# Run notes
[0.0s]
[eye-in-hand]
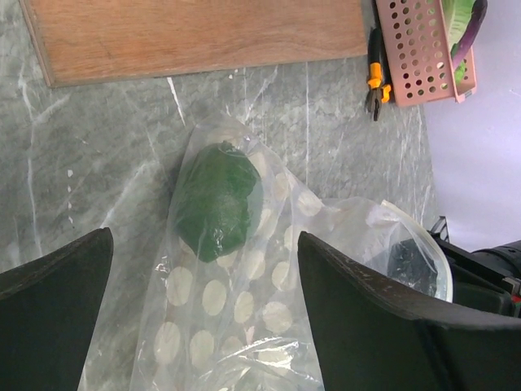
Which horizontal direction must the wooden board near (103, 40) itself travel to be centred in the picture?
right

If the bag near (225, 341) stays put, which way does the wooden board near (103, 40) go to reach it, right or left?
right

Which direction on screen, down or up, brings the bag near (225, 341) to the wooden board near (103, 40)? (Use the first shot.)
up

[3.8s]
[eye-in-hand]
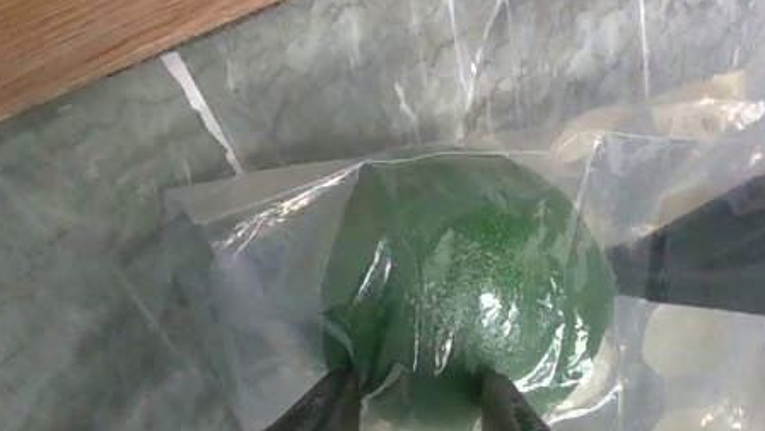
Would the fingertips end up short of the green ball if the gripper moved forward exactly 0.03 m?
nope

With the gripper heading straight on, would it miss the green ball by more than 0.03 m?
nope

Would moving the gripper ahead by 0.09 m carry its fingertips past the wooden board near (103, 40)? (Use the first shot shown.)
nope

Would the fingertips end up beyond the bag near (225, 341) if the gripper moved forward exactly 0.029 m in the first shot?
yep

